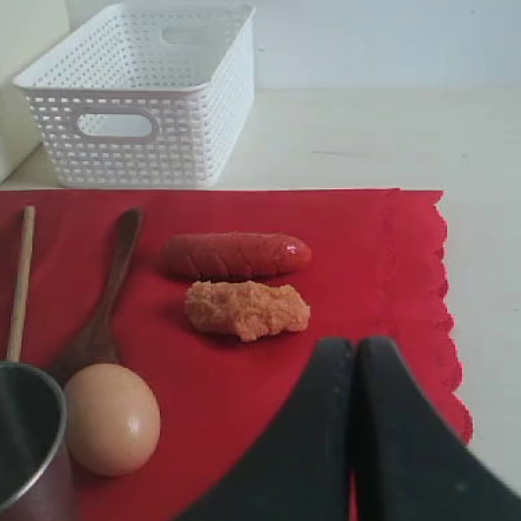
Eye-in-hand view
The distance from the camera to the red cloth at column 367, row 230 comes out to 452 millimetres.
The egg at column 109, row 416 sits 209 millimetres from the gripper's fingertips.
Aligning the TCP with the red cloth at column 367, row 230 requires a shift to the right.
